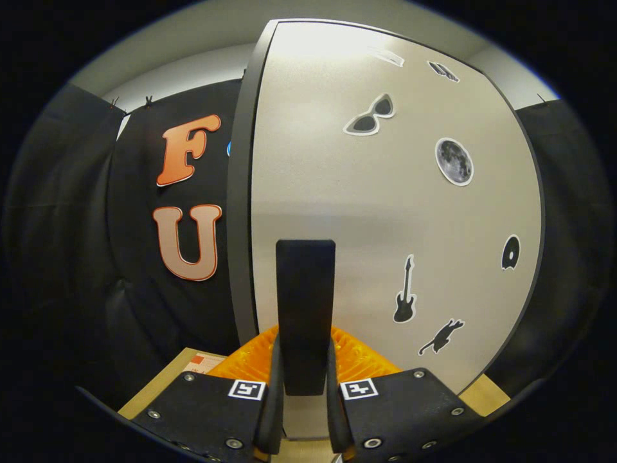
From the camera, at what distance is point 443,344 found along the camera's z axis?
14.1 centimetres

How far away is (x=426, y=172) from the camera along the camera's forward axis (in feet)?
0.424

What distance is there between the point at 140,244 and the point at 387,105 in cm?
83.7

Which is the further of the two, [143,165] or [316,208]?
[143,165]

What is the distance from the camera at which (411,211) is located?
5.18 inches

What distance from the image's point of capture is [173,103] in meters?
0.594

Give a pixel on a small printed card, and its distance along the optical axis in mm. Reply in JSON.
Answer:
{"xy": [203, 363], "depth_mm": 404}

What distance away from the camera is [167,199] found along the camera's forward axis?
22.93 inches

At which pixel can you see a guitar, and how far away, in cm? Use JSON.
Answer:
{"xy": [405, 292], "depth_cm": 13.6}

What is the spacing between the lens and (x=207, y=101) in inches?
23.56

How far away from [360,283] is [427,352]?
0.384 feet

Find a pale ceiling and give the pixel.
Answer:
(193, 35)

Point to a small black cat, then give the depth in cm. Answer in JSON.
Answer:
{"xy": [441, 337], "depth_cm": 14.0}

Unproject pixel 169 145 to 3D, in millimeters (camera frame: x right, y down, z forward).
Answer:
(-503, -367, 583)

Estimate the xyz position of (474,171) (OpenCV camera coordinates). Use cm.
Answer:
(13.9, -6.0, 12.8)

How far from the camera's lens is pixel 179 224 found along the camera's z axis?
0.580 meters

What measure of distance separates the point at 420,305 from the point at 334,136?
0.155 metres

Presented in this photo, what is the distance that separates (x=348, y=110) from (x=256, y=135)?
68mm

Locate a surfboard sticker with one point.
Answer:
(511, 251)

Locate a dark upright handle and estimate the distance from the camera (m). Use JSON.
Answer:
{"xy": [305, 316], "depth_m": 0.102}

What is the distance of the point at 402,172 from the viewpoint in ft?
0.425
